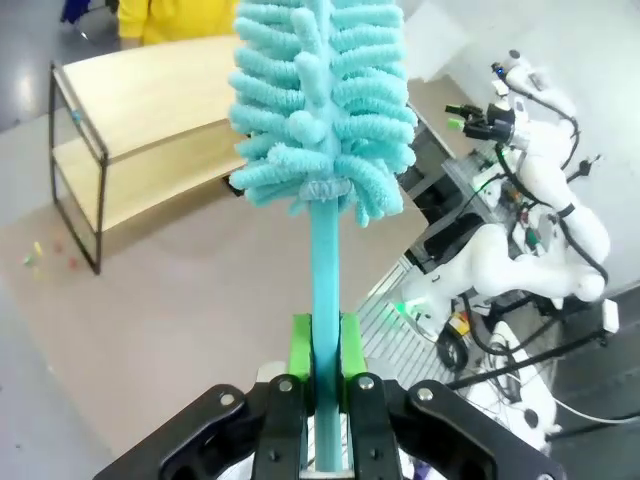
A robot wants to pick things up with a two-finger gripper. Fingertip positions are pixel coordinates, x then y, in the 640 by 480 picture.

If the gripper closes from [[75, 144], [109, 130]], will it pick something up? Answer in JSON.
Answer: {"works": true}

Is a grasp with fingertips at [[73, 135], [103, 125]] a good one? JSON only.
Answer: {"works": true}

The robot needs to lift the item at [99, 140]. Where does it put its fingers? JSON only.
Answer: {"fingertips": [[77, 134], [100, 127]]}

